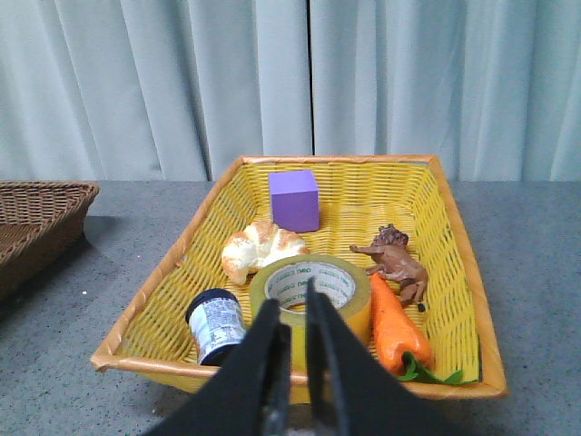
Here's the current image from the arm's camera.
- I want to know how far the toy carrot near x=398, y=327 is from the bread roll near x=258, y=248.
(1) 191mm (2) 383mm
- (1) 191mm
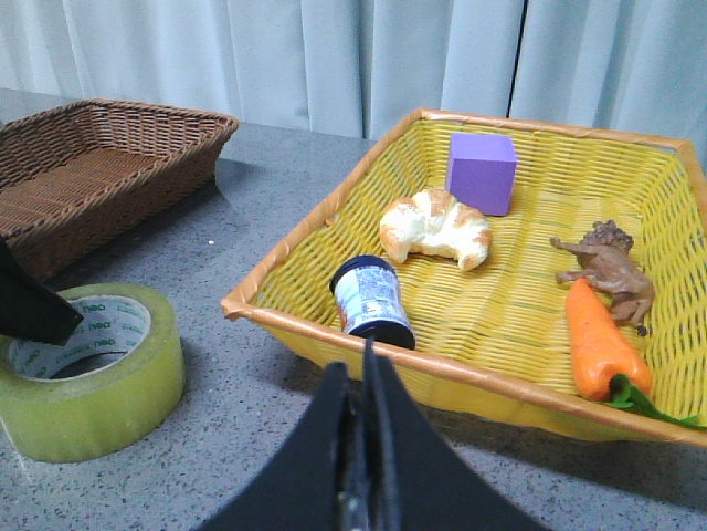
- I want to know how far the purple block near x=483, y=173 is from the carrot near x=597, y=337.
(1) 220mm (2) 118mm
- (1) 220mm
